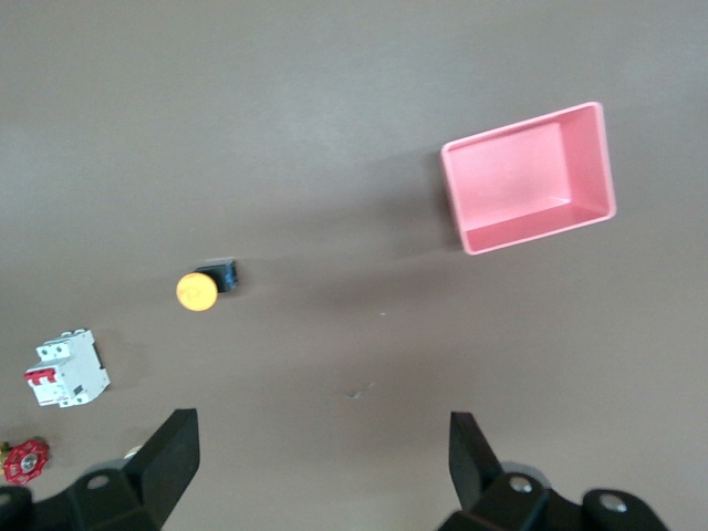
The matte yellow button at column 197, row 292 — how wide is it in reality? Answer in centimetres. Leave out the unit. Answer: 3.9
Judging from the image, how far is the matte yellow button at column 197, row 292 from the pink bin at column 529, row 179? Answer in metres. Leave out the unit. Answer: 0.365
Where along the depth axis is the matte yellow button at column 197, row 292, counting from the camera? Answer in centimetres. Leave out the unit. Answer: 41.8
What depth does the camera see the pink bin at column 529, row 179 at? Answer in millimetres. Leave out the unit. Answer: 462
